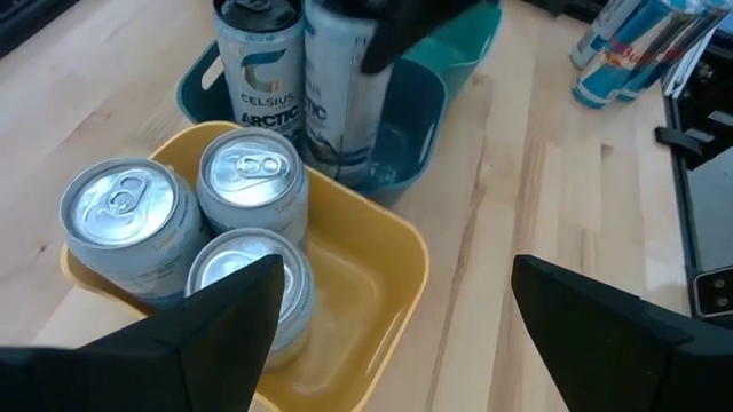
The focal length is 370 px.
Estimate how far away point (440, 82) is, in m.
0.334
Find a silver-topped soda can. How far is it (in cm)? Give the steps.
Pixel: (135, 229)
Opposite edges: (104, 276), (170, 171)
Size in pixels = √((170 − 104)² + (276 − 171)²) = 124 px
Actual size ≈ 6.3 cm
Depth = focal length × actual size ÷ size in pixels = 370 × 6.3 ÷ 124 = 18.8 cm
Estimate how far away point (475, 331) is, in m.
0.311
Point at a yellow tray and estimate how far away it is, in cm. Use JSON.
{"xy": [368, 251], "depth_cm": 29.9}
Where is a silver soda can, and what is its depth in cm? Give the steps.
Pixel: (253, 176)
Opposite edges: (199, 174), (307, 193)
Size in pixels = √((307 − 199)² + (193 − 174)²) = 110 px
Actual size ≈ 6.1 cm
Depth = focal length × actual size ÷ size in pixels = 370 × 6.1 ÷ 110 = 20.5 cm
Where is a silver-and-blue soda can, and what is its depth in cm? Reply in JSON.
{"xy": [660, 17], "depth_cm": 37.1}
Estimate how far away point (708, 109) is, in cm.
61.3
